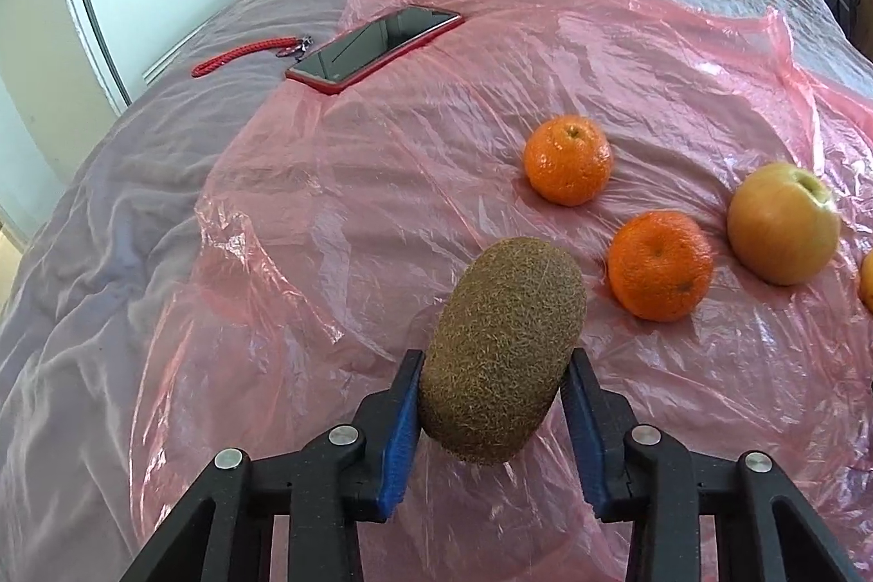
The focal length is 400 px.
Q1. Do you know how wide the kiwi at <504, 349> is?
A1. 3.8 cm

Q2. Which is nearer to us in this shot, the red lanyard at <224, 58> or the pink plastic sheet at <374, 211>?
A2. The pink plastic sheet

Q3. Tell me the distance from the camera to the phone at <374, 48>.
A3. 28.3 cm

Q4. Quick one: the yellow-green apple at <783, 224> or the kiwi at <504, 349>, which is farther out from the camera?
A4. The yellow-green apple

